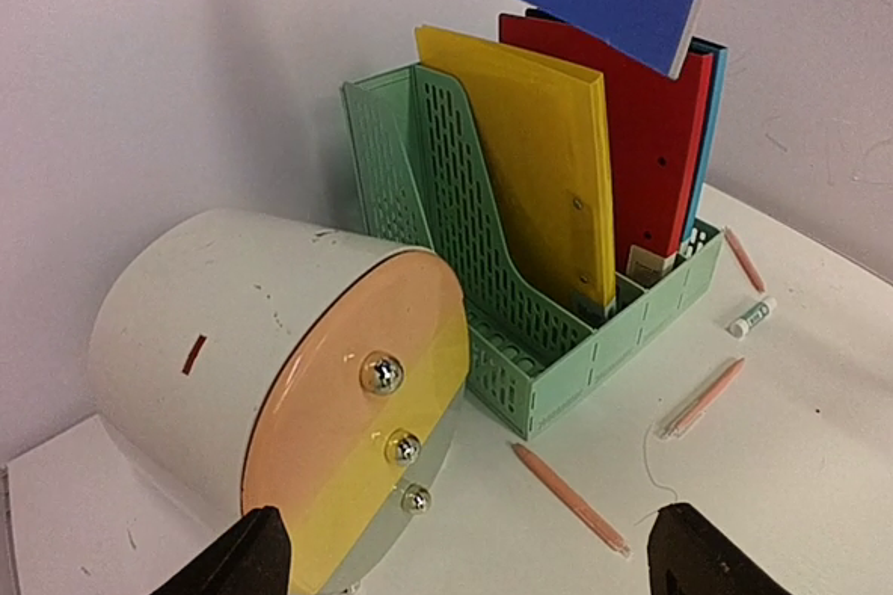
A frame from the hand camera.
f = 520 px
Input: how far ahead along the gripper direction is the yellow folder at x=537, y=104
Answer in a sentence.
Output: Depth-wise, along the approach, the yellow folder at x=537, y=104 lies in front of the fingers by 32.6 cm.
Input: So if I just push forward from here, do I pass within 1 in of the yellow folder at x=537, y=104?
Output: no
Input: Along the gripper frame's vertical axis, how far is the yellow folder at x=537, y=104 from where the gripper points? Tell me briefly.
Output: Shift 4.6 cm up.
